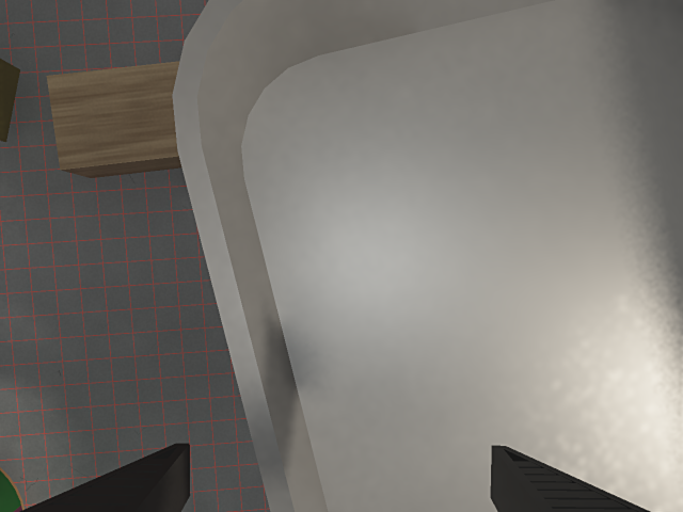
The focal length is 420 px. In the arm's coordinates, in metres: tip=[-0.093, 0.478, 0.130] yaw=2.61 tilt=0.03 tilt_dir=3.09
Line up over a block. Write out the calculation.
Block: at (115, 120)
Where the gripper would land: (338, 423)
Error right in the picture: about -0.069 m
Error up in the picture: about 0.100 m
Picture right, in the arm's axes = (cos(yaw), sin(yaw)) = (cos(2.61), sin(2.61)) = (-0.862, 0.507)
Picture up, in the arm's axes = (-sin(yaw), cos(yaw)) = (-0.507, -0.862)
Move = error right * picture right + error up * picture up = -0.069 * (-0.862, 0.507) + 0.100 * (-0.507, -0.862) = (0.009, -0.121) m
New position = tip + move = (-0.093, 0.478) + (0.009, -0.121) = (-0.084, 0.357) m
Distance to move = sqrt(0.009^2 + (-0.121)^2) = 0.121 m
Lined up before the move (within 0.02 m)? 0.121 >= 0.02, so no
